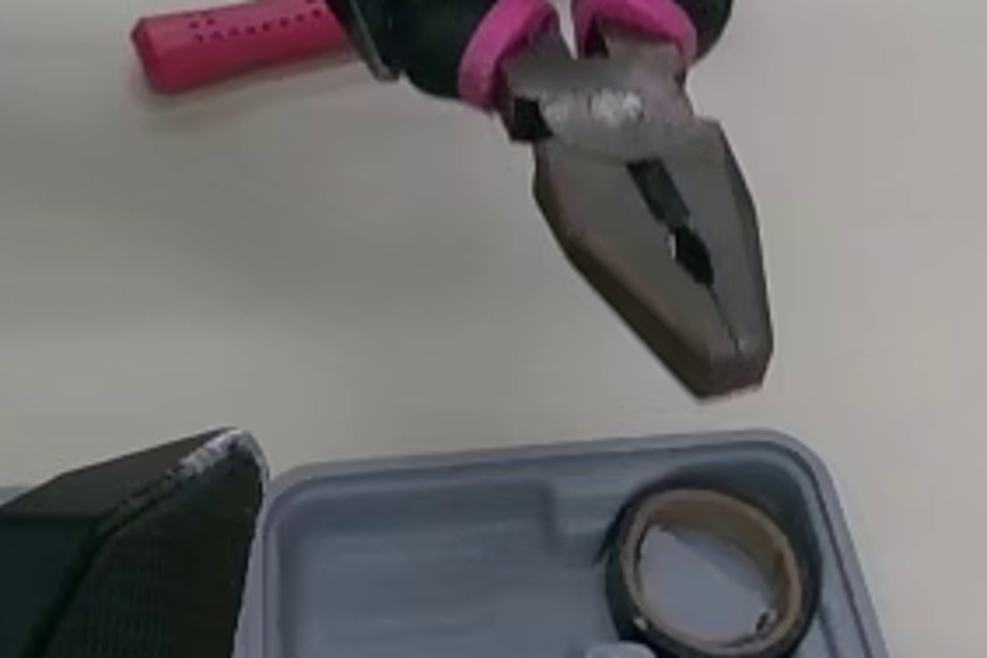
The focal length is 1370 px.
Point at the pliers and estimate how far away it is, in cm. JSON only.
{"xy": [638, 183], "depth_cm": 18.1}
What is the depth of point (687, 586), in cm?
27.9
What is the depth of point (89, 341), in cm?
31.3
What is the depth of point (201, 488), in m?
0.091
